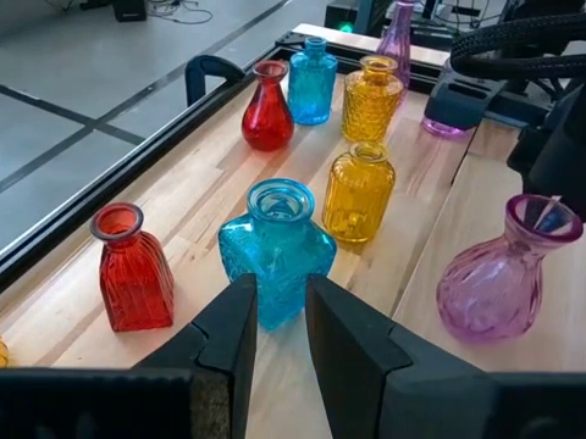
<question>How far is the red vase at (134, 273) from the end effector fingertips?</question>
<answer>About 8.3 inches.</answer>
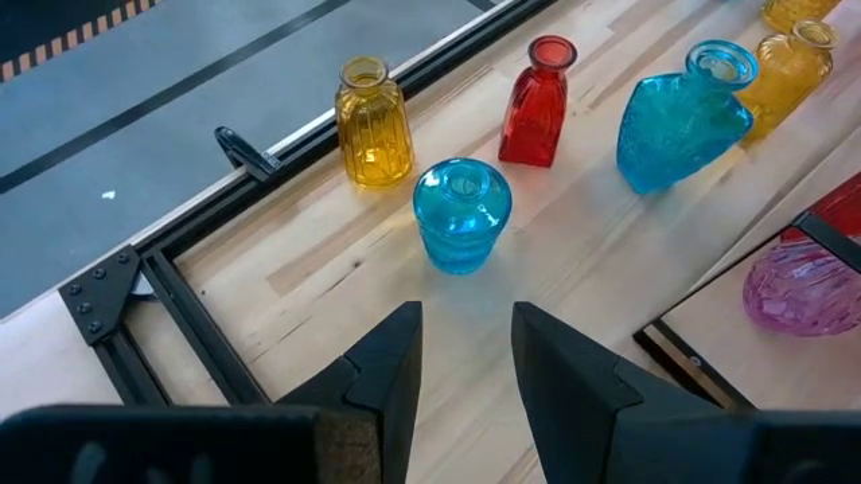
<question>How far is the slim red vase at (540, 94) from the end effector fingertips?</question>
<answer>About 11.5 inches.</answer>
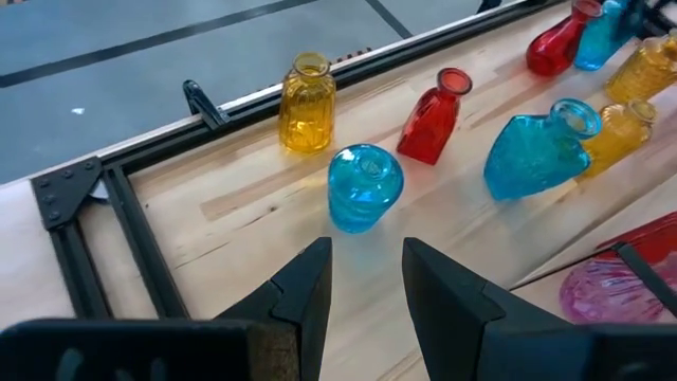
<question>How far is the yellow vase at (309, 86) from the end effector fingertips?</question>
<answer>About 10.2 inches.</answer>
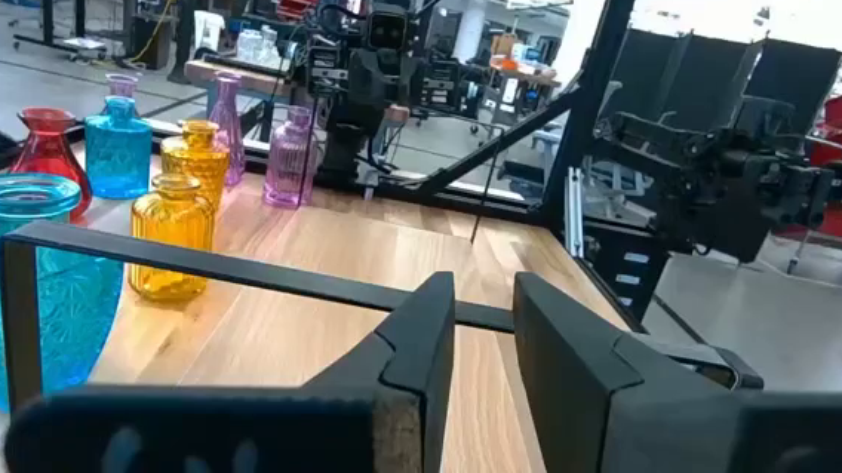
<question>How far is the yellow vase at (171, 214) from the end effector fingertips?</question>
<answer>About 13.7 inches.</answer>
